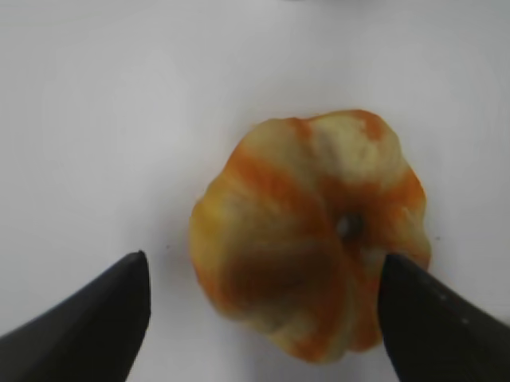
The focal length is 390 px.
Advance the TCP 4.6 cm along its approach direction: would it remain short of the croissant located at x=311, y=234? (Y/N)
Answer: N
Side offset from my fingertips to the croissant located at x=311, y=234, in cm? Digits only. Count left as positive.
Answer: -1.6
